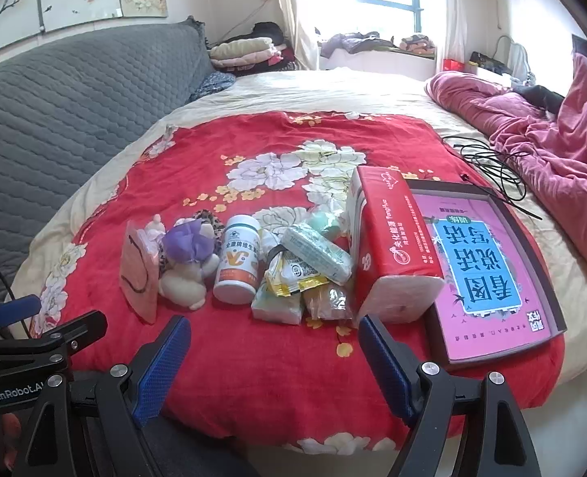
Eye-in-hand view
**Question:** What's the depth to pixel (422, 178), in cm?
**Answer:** 45.1 centimeters

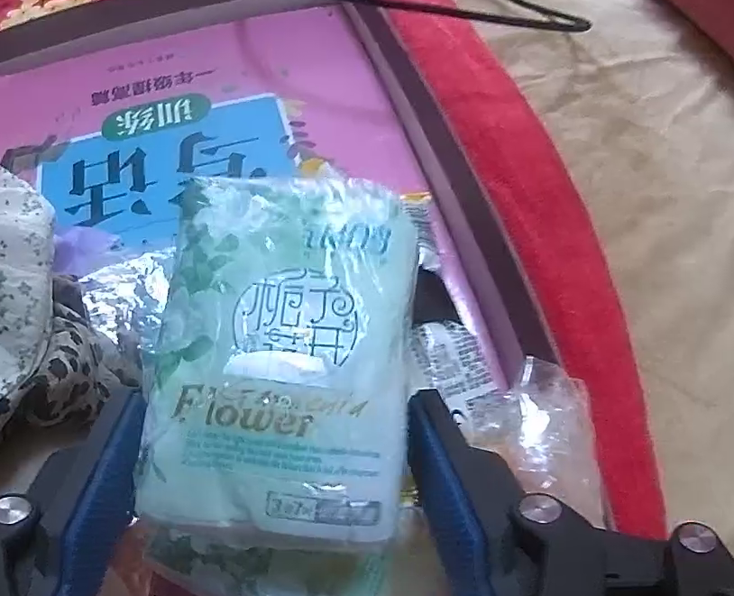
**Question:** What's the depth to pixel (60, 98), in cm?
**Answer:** 23.0 centimeters

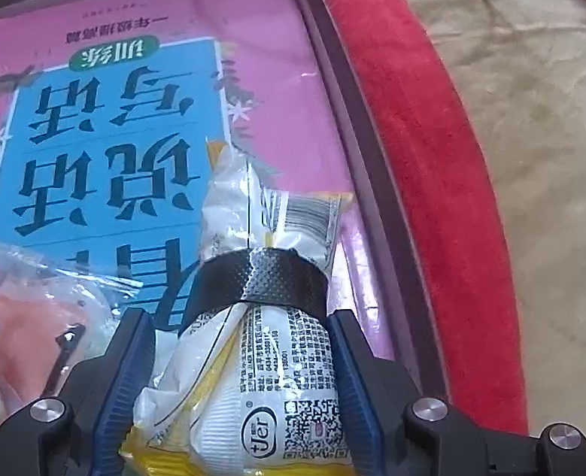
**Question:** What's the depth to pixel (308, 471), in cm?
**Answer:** 9.8 centimeters

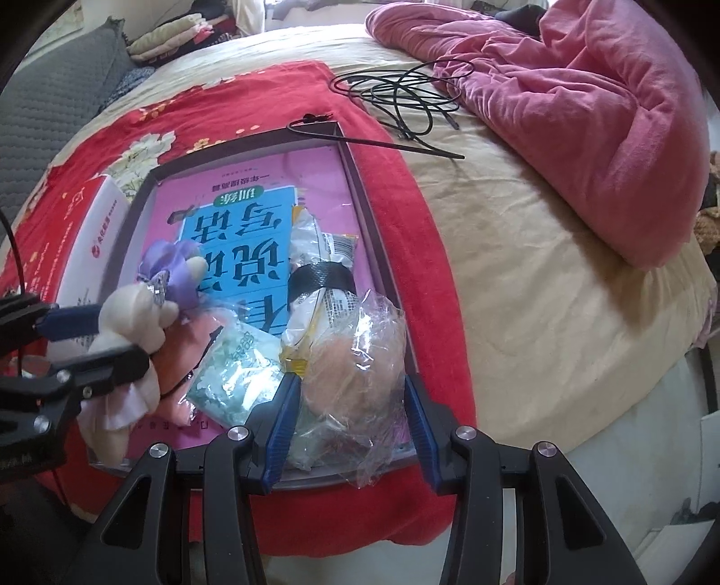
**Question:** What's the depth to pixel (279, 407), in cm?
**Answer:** 9.3 centimeters

